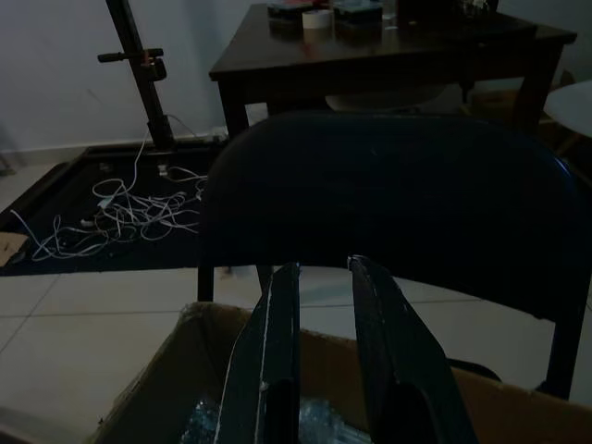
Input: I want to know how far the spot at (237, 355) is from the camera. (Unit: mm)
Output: It's about 72 millimeters away.
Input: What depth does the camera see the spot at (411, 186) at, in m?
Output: Looks like 0.400 meters.
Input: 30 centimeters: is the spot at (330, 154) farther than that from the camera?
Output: yes
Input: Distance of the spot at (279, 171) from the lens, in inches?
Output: Estimated at 17.3 inches.
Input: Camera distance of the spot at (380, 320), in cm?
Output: Roughly 7.8 centimeters.
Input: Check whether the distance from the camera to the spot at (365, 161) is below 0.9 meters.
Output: yes
